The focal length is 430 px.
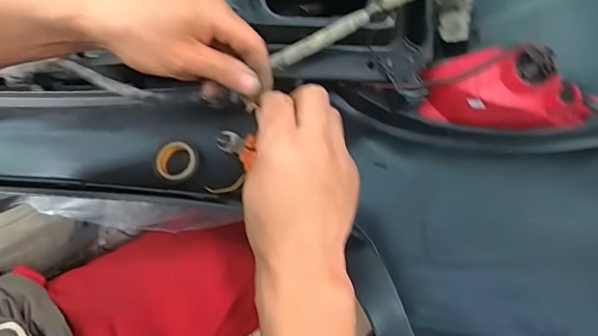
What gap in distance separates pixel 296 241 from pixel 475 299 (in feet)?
0.745

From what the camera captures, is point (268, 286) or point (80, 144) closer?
point (268, 286)

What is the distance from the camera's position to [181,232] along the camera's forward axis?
1.723 feet

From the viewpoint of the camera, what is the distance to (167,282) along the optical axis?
0.465 metres

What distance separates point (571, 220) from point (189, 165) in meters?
0.405

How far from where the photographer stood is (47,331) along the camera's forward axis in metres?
0.442

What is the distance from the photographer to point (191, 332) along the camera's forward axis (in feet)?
1.485

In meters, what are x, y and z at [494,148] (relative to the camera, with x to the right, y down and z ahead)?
(0.203, -0.020, 0.438)

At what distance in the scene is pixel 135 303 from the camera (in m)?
0.450

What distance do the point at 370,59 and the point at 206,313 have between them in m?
0.321

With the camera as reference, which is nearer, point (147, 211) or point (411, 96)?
point (411, 96)

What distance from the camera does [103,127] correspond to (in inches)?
21.59

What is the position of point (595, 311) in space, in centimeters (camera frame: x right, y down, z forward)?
(25.7, 12.5, 36.2)

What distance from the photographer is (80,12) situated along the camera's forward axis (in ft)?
0.993

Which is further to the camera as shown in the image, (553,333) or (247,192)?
(553,333)

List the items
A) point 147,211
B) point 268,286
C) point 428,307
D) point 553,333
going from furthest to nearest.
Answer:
point 147,211, point 428,307, point 553,333, point 268,286

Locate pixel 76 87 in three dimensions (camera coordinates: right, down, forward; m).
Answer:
(-0.279, -0.101, 0.540)

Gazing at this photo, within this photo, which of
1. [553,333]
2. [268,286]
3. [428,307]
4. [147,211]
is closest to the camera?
[268,286]

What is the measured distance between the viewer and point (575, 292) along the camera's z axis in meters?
0.374

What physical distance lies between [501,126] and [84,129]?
19.47 inches

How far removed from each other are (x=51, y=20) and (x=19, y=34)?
0.115 ft

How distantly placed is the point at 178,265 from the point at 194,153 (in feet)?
0.429

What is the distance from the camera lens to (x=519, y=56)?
35.8 centimetres
